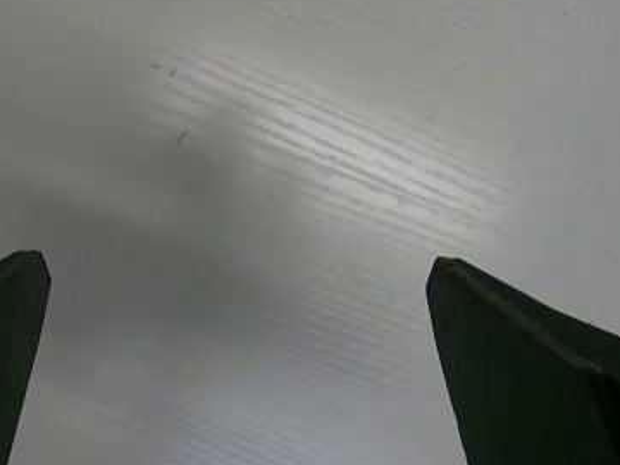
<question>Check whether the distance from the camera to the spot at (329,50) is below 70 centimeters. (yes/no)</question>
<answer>yes</answer>
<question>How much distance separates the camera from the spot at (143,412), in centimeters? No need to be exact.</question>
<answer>28 centimeters</answer>
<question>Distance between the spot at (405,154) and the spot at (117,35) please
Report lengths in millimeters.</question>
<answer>124 millimeters</answer>
